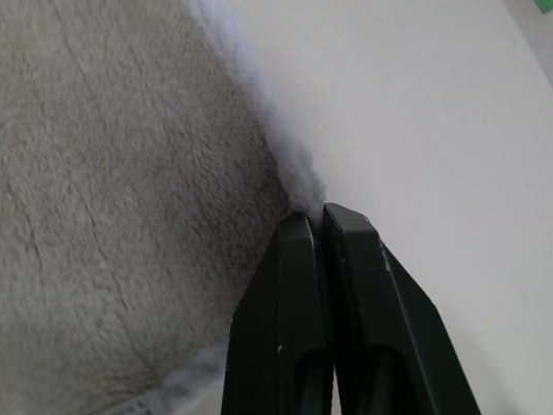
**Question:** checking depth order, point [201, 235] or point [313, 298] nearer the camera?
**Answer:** point [313, 298]

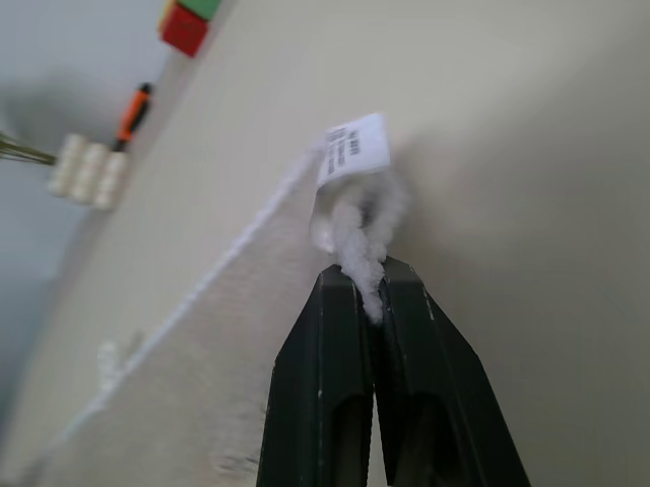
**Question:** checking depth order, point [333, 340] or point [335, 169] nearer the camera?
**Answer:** point [333, 340]

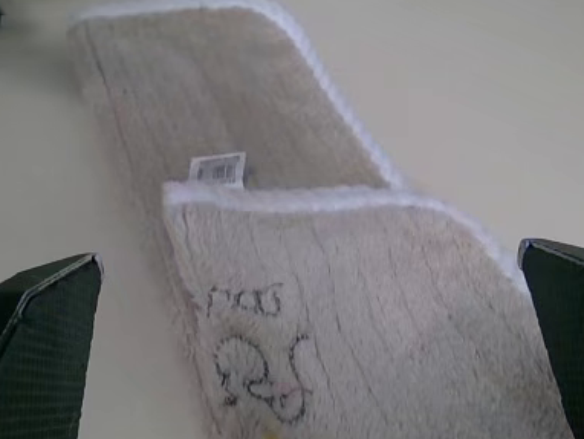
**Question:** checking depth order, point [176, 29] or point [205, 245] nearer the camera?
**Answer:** point [205, 245]

